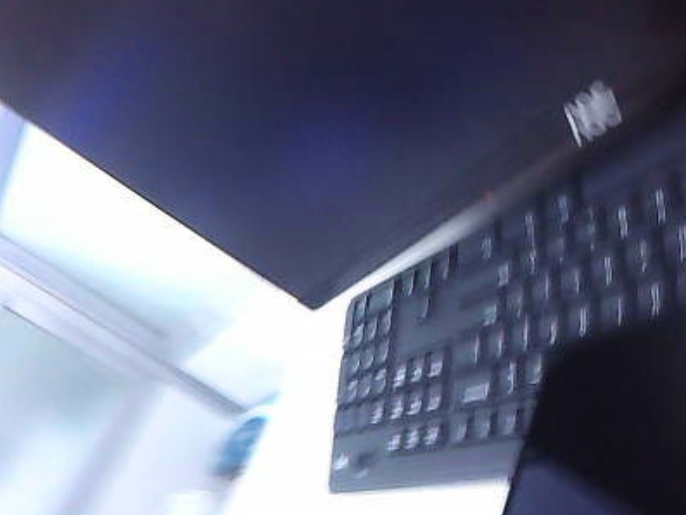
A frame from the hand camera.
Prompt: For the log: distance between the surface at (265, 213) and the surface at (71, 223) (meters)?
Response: 0.389

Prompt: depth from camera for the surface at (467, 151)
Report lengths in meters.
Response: 0.364

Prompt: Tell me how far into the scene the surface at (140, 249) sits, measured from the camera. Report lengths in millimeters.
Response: 768

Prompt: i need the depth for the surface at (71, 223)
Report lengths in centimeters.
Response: 78.2

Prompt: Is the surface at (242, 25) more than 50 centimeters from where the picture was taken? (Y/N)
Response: N

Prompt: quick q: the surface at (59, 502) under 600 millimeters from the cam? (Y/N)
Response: N

